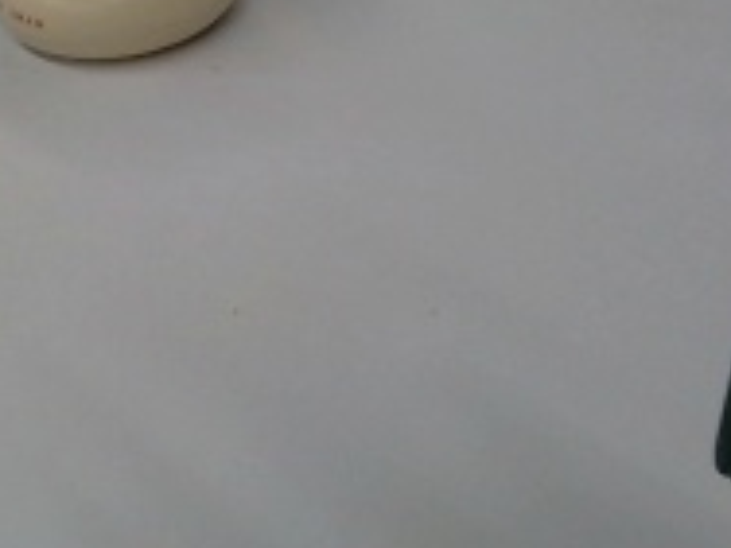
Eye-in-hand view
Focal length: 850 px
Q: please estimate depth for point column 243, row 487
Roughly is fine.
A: ~19 centimeters
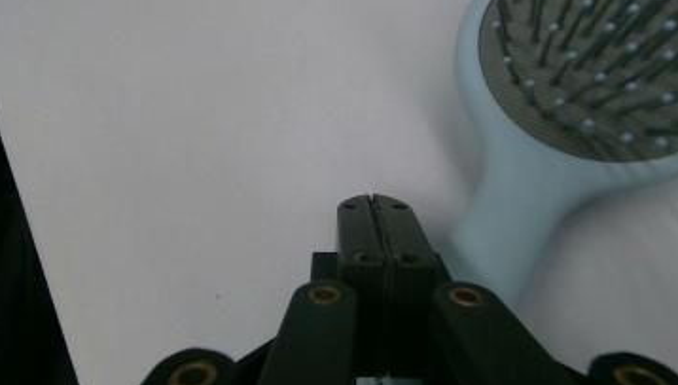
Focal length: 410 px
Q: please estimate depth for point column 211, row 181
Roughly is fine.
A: ~14 centimeters
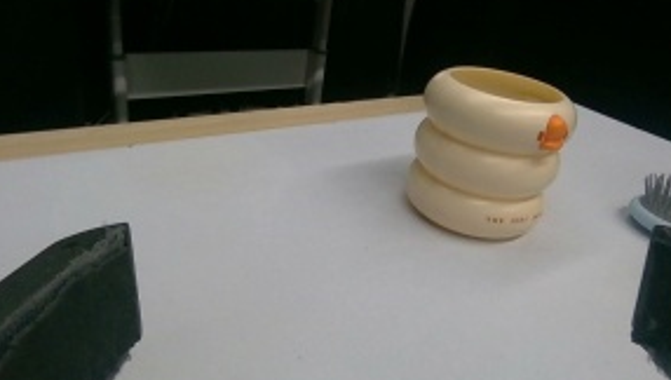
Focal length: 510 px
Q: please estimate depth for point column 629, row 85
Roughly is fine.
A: ~125 centimeters
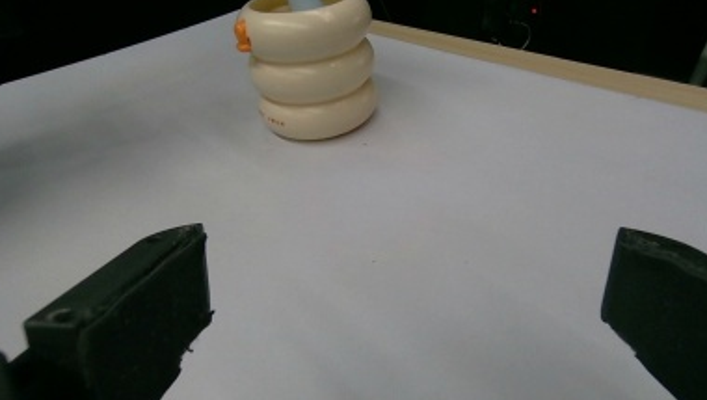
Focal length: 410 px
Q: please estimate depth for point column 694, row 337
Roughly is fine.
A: ~7 centimeters
